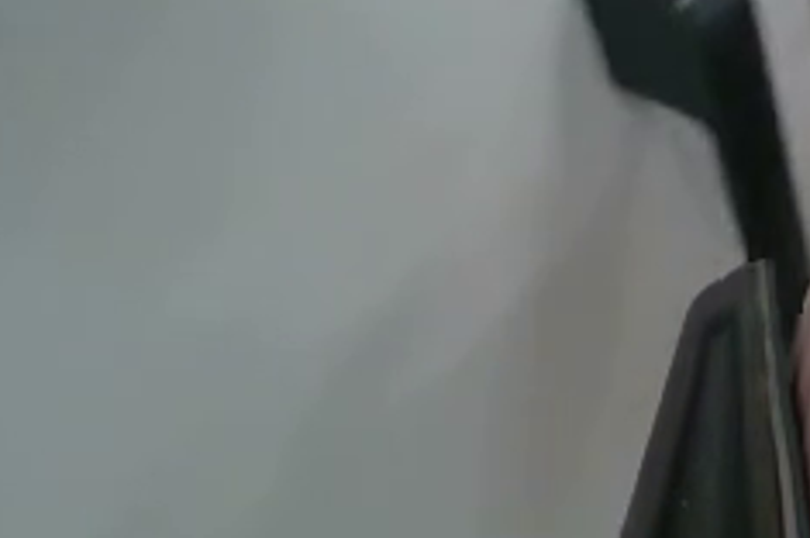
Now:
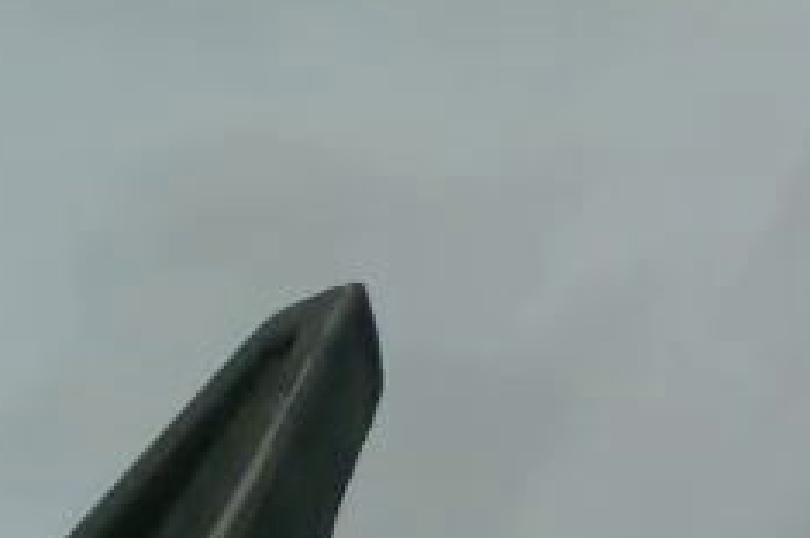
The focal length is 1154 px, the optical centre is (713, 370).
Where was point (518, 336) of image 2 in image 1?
out of view
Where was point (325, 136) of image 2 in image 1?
out of view
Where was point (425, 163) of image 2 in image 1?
out of view
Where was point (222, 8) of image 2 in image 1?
out of view
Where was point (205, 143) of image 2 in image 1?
out of view
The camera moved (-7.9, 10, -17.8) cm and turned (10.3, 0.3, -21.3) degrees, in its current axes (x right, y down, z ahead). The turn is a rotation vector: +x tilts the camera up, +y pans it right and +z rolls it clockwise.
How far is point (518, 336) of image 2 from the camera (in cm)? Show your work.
In image 1: out of view, so can't triangulate
Depth by eye ≈ 33.9 cm
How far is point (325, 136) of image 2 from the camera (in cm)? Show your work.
In image 1: out of view, so can't triangulate
Depth by eye ≈ 27.0 cm
